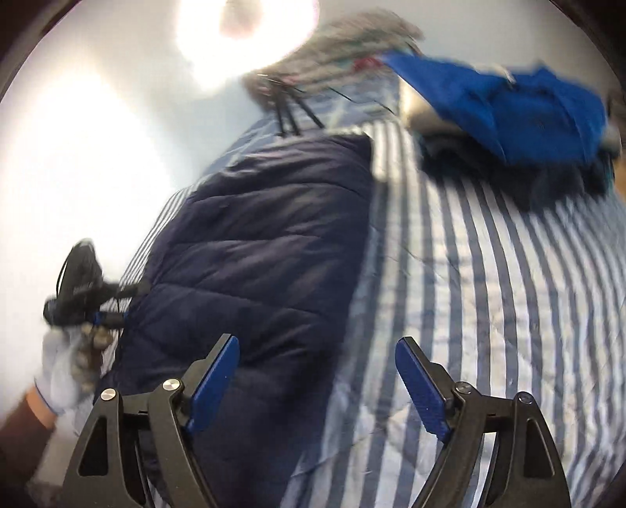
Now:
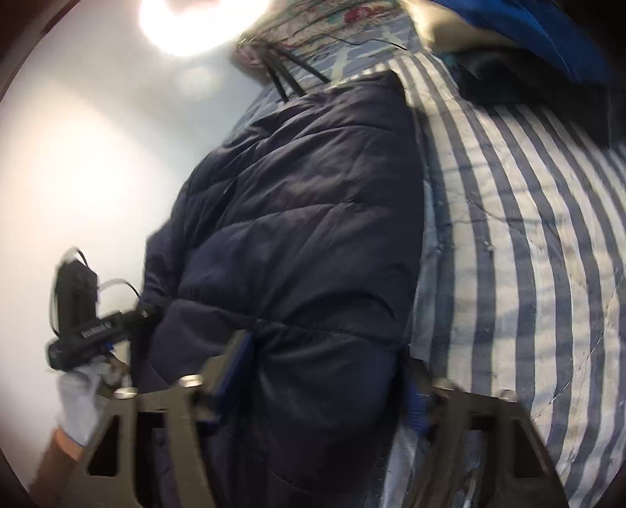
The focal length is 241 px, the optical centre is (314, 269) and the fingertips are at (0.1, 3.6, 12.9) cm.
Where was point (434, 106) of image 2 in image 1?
[395, 173]
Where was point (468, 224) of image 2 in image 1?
[394, 259]
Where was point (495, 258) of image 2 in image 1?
[409, 282]
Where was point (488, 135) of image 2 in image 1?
[429, 200]
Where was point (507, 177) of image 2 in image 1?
[432, 231]
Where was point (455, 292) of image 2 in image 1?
[378, 299]
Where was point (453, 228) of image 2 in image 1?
[384, 260]
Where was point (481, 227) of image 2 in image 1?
[403, 262]
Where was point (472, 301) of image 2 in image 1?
[389, 306]
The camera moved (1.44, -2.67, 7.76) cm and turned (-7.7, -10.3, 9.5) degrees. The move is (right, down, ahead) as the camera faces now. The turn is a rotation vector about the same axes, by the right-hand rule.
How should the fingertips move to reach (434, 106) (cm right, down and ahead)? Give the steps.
Match in image 1: (395, 173)
Lens distortion: too large to triangulate
Depth ≈ 19.1 cm
Right of the camera ≈ 13.0 cm
Down from the camera ≈ -17.7 cm
Offset = (right, down, depth) − fingertips = (13.0, -17.7, 19.1) − (0.1, 3.6, 12.9) = (12.9, -21.3, 6.2) cm
Is that point where the fingertips would close? no
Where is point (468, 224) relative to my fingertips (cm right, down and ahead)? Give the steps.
Match in image 1: (394, 259)
Lens distortion: too large to triangulate
Depth ≈ 13.4 cm
Right of the camera ≈ 10.2 cm
Down from the camera ≈ -3.0 cm
Offset = (right, down, depth) − fingertips = (10.2, -3.0, 13.4) − (0.1, 3.6, 12.9) = (10.1, -6.6, 0.5) cm
Is that point where the fingertips would close? no
